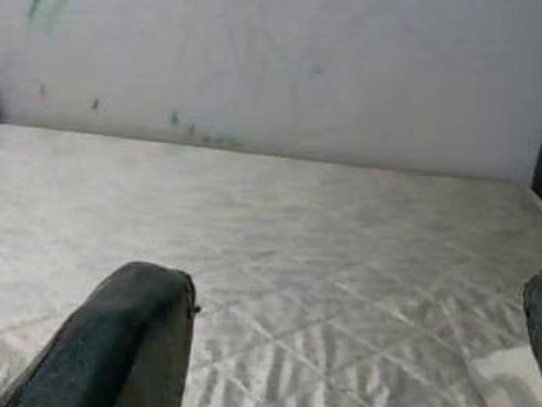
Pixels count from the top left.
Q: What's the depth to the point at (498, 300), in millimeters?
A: 964 millimeters
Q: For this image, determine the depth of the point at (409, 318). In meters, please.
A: 0.902 meters
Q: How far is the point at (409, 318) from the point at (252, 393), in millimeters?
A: 287 millimeters
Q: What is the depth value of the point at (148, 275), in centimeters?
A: 9.5 centimeters
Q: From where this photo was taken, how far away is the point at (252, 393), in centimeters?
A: 72.7 centimeters
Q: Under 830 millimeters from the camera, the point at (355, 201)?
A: no
